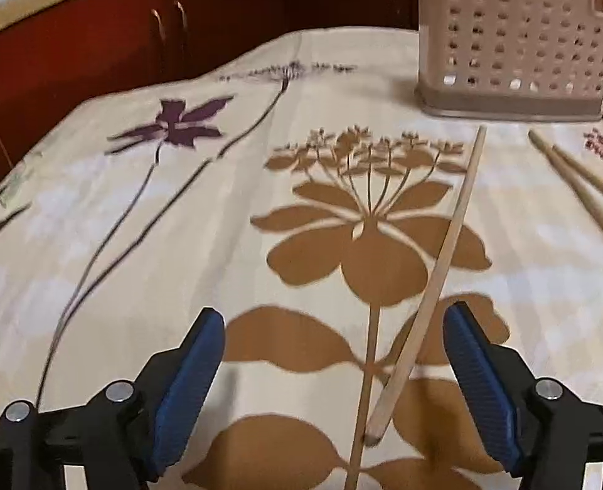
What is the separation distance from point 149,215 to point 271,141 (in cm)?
10.9

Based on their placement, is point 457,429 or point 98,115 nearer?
point 457,429

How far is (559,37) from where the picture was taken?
0.218 m

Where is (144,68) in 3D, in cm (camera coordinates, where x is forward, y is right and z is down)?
(66.3, -32.1, -34.2)

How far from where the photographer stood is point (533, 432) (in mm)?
64

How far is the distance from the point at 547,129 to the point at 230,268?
0.894ft

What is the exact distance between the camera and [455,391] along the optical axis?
5.40 inches

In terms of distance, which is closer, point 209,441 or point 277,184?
point 209,441

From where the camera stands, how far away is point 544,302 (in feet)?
0.513

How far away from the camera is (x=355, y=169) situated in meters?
0.249

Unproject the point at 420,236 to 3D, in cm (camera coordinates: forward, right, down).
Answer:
(19.9, 6.4, -0.4)

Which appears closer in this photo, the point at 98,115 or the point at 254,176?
the point at 254,176

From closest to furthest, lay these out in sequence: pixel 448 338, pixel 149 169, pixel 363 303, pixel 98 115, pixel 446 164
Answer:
pixel 448 338, pixel 363 303, pixel 446 164, pixel 149 169, pixel 98 115

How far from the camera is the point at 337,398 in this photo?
0.144 meters

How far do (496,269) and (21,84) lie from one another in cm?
71.7

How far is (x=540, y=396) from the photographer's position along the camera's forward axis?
69 millimetres

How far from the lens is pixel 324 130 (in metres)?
0.292

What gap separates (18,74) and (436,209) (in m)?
0.673

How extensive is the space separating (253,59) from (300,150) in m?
0.336

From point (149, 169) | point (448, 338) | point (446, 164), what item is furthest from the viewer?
point (149, 169)

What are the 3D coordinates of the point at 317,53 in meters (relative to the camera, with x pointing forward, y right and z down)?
(0.481, 0.019, -0.261)

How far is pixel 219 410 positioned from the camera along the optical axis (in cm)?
14.5
